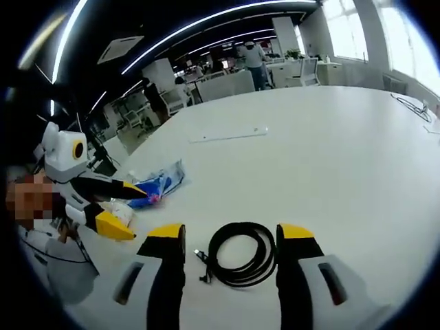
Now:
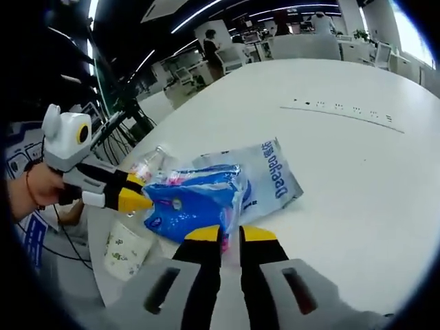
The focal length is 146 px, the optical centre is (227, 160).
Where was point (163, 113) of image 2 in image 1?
[122, 156]
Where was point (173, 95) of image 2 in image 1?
[126, 139]
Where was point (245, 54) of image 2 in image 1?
[186, 93]
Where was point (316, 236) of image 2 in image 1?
[194, 190]
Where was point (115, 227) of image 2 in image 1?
[115, 205]
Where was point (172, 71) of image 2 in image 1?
[122, 113]
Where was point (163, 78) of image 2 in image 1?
[114, 121]
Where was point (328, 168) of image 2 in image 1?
[203, 166]
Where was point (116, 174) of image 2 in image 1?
[113, 182]
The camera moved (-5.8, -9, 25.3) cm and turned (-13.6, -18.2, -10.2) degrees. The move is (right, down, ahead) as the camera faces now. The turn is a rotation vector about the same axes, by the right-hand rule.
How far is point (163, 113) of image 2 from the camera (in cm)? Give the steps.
In image 1: (122, 156)
Lens distortion: too large to triangulate
Depth ≈ 180.4 cm
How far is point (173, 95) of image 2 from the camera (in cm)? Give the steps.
In image 1: (126, 139)
Lens distortion: too large to triangulate
Depth ≈ 422.1 cm
